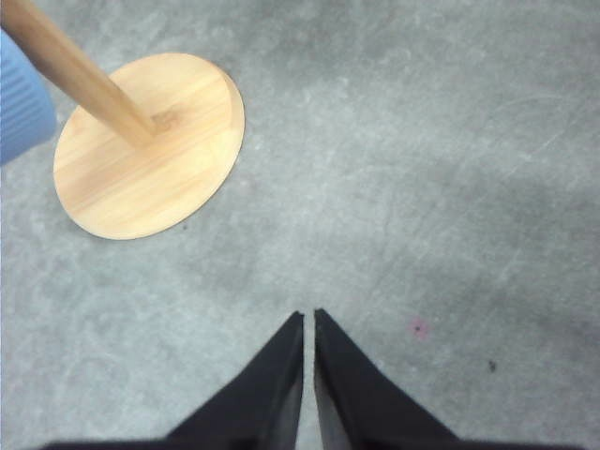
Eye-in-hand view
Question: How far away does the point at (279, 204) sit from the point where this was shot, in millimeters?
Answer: 264

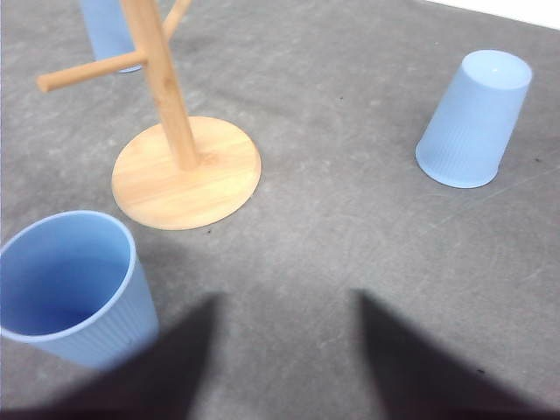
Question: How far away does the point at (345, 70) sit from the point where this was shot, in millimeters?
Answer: 520

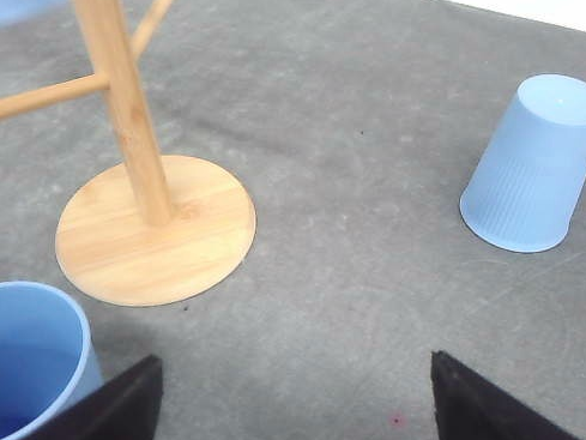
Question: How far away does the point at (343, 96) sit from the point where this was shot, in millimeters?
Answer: 545

